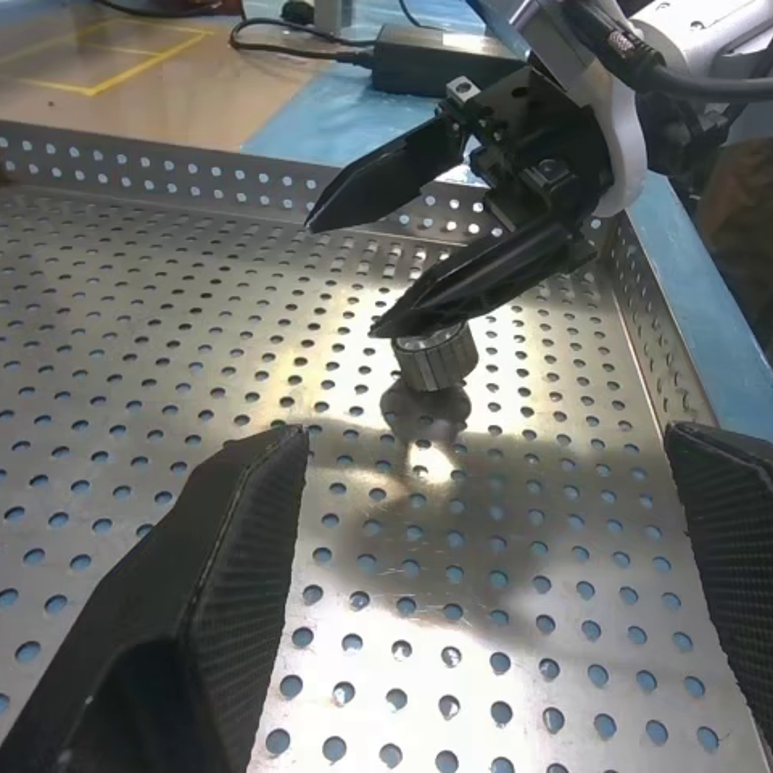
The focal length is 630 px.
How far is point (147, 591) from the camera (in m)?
0.063
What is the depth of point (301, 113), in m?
0.554
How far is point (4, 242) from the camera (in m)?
0.341
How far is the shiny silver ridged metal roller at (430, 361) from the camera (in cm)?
27.1
